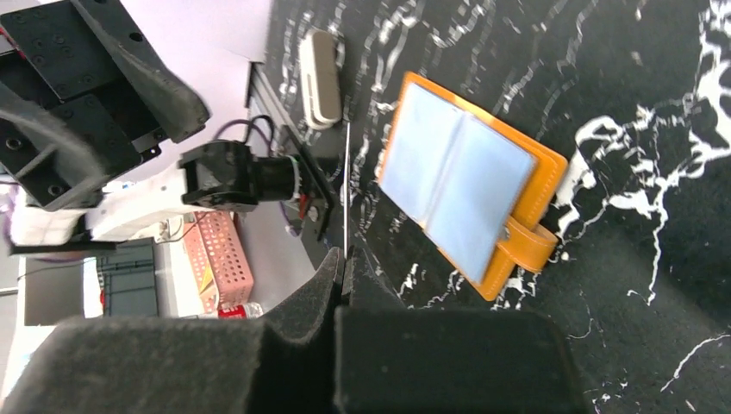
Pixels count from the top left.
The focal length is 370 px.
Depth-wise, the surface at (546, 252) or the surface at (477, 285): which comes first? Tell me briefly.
The surface at (546, 252) sits closer.
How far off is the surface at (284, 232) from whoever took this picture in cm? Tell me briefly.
Maybe 61.8 cm.
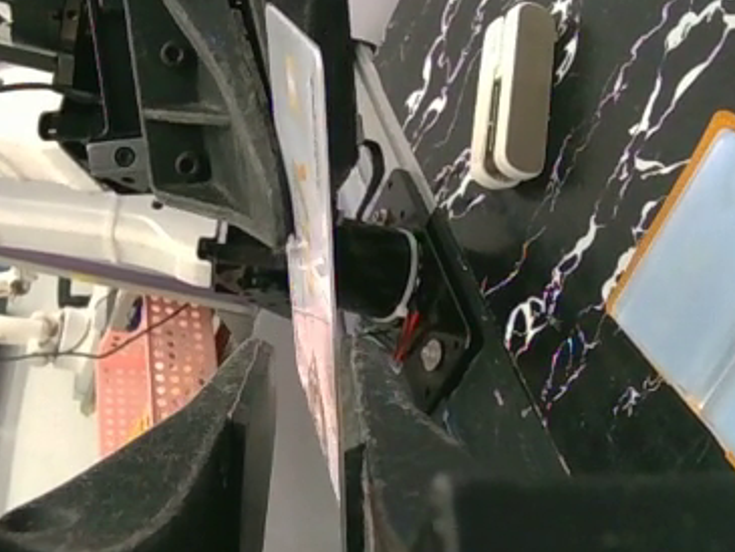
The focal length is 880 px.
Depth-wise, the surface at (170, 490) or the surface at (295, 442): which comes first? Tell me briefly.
The surface at (170, 490) sits closer.
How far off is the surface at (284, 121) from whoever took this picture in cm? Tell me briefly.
Maybe 17.5 cm.
